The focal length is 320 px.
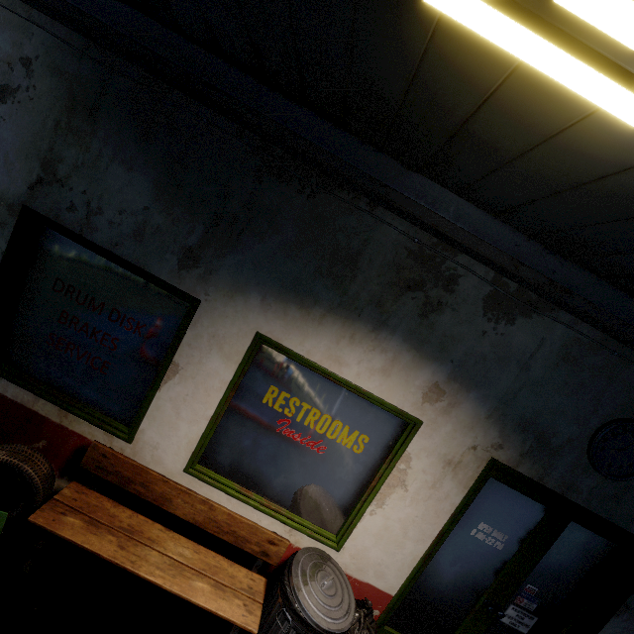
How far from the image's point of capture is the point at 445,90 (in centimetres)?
146

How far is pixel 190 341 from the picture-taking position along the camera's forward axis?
2.90 metres

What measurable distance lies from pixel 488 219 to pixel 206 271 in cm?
236

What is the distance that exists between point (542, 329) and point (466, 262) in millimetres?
906

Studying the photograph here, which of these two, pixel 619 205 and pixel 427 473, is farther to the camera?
pixel 427 473

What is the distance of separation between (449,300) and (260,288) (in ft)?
5.45

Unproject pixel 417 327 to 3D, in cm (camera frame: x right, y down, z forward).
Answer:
(89, 9, 281)

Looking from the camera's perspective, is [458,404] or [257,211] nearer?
[257,211]

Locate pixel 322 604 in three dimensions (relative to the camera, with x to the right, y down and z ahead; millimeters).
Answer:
(44, 2339, 2576)

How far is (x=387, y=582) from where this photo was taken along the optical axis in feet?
10.5

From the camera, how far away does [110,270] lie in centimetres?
289

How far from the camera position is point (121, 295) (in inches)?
115

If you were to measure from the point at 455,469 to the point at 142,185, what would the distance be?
12.5 feet

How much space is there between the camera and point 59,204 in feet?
9.07

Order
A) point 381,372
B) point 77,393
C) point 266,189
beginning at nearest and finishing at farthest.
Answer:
1. point 266,189
2. point 381,372
3. point 77,393

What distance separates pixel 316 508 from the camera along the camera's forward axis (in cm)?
317

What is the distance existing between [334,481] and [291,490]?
1.43ft

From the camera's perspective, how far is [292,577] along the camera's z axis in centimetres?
265

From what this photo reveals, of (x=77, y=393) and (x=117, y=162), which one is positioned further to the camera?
(x=77, y=393)

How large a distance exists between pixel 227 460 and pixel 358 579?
180 centimetres

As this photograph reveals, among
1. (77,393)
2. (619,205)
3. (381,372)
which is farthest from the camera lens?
(77,393)

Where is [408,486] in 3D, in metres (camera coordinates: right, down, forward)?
(0.88, 1.63, 3.04)

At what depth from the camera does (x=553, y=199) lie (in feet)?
5.99
